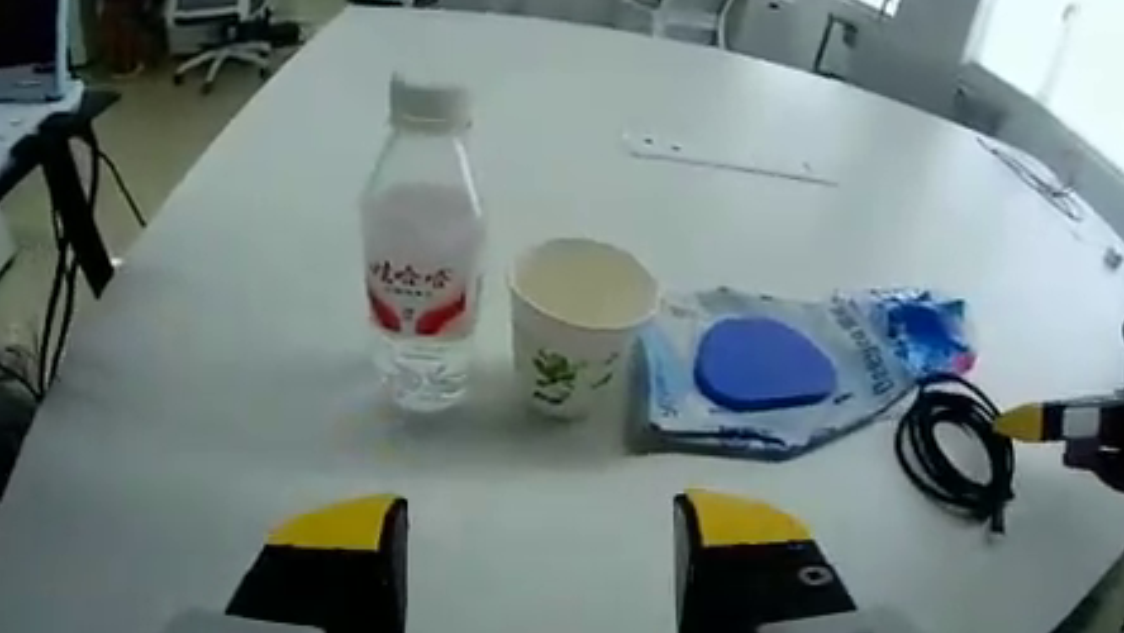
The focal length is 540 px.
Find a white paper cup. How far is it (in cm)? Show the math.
Pixel: (580, 294)
Edges: (583, 239), (583, 416)
Apparent size = 416 - 239 = 177 px
True size ~ 9.4 cm
Depth = focal length * true size / apparent size = 540 * 9.4 / 177 = 28.7 cm
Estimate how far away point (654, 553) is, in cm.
22.9
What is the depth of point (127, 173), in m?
1.674
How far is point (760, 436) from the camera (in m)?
0.283
